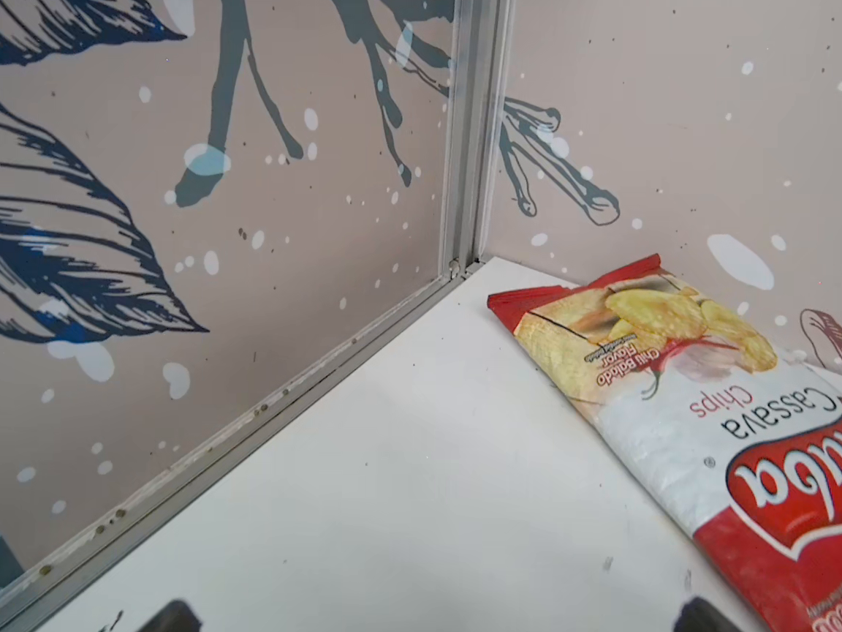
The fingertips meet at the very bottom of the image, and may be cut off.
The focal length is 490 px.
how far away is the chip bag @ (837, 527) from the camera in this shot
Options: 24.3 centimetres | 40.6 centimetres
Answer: 24.3 centimetres
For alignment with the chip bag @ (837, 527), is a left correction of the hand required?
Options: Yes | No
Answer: No
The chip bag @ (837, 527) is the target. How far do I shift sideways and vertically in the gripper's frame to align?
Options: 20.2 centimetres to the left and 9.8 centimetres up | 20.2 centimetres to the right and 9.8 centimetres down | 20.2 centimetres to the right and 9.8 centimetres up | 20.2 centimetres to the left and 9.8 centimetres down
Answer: 20.2 centimetres to the right and 9.8 centimetres down
